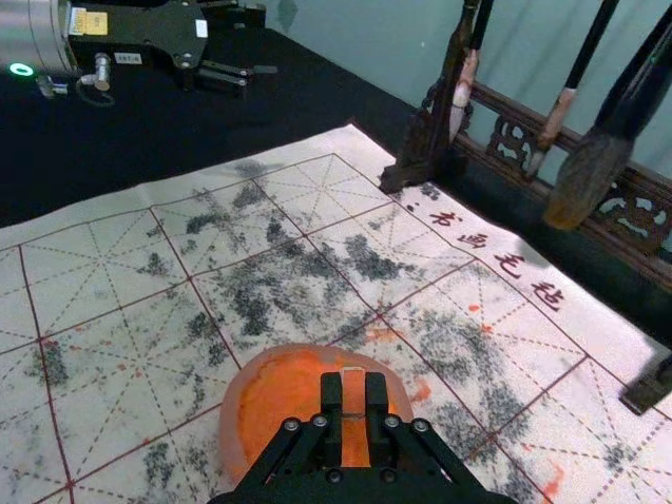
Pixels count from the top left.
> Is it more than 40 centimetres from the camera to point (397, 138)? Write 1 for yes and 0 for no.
1
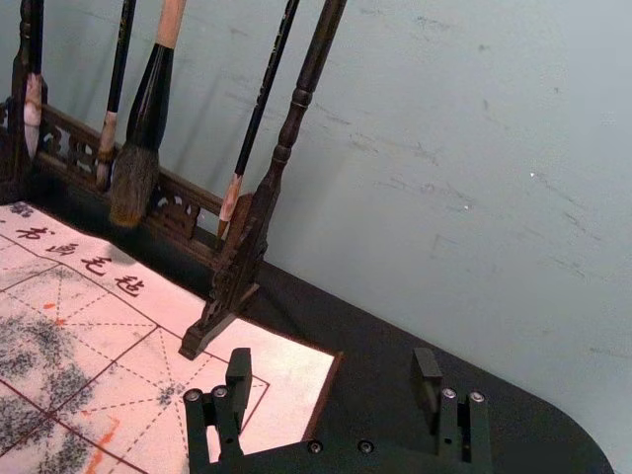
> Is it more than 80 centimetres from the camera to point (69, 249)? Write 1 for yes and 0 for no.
0
